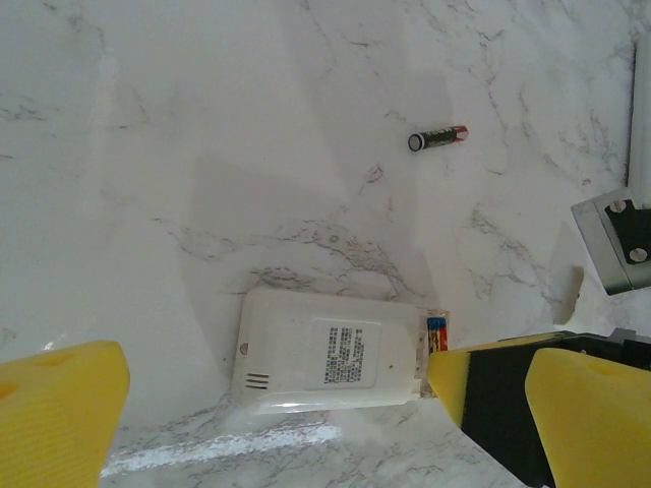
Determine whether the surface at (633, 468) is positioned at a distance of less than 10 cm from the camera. Yes.
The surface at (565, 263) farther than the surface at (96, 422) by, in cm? 23.2
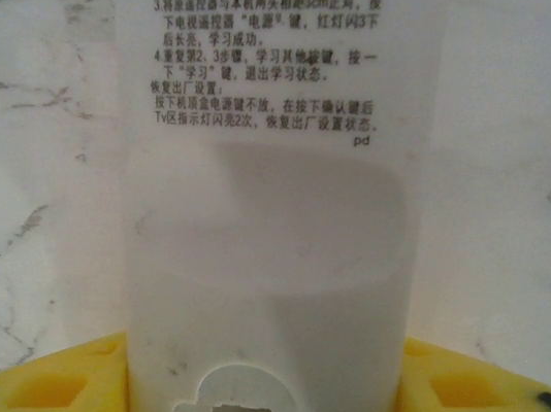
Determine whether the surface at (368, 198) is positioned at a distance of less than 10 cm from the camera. Yes.
